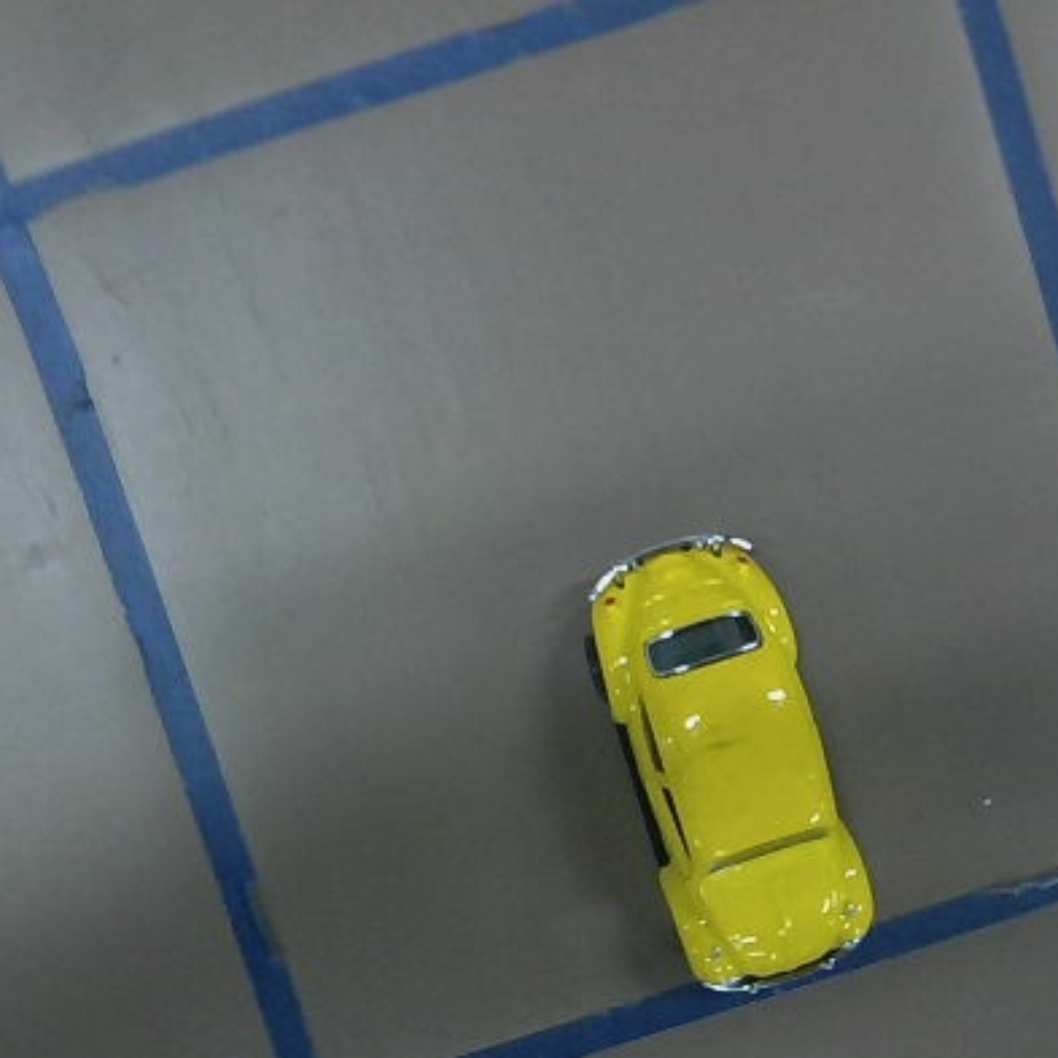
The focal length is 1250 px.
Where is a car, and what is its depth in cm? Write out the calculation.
Pixel: (690, 644)
Edge pixels: (659, 548), (797, 973)
Size in pixels = √((797 - 659)² + (973 - 548)²) = 447 px
Actual size ≈ 10.2 cm
Depth = focal length × actual size / size in pixels = 1250 × 10.2 / 447 = 28.5 cm
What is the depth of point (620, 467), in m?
0.288
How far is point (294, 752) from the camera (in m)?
0.293
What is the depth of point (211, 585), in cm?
28.7
